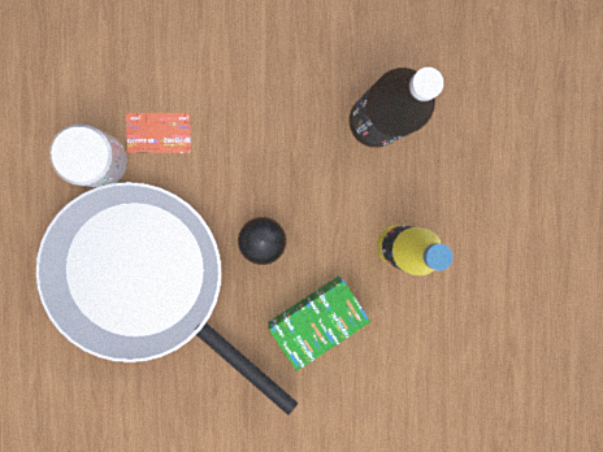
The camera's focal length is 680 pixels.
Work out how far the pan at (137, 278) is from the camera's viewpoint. ~0.952 metres
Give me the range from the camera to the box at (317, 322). ~0.911 metres
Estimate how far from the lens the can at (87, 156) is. ~0.839 metres
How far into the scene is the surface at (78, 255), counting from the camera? ~0.946 metres
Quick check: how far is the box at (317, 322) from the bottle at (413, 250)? ~0.186 metres
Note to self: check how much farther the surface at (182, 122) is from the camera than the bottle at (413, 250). ~0.149 metres
